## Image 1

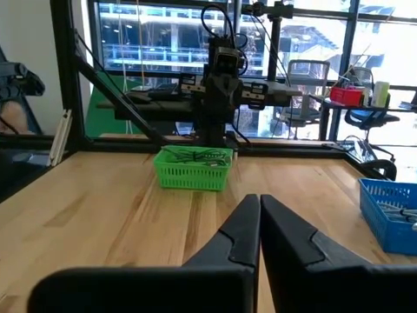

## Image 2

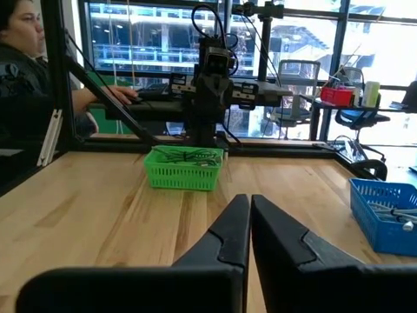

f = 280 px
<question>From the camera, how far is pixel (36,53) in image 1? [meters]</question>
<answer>2.99 m</answer>
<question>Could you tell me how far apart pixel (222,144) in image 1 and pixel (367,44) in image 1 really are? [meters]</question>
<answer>3.57 m</answer>
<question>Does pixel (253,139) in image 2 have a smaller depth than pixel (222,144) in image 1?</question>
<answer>no</answer>
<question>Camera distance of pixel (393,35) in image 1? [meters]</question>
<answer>3.33 m</answer>
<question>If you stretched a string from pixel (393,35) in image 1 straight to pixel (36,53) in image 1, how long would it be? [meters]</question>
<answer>4.10 m</answer>
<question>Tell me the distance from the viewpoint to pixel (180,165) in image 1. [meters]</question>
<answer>0.54 m</answer>
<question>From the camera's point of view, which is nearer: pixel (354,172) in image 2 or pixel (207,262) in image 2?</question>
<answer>pixel (207,262) in image 2</answer>
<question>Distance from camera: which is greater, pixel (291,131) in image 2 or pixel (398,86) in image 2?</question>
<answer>pixel (398,86) in image 2</answer>
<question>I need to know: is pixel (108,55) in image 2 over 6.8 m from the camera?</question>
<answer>no</answer>
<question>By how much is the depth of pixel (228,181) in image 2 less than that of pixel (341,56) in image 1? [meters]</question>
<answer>2.81 m</answer>
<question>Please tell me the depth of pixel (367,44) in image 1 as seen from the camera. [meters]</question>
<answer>3.37 m</answer>
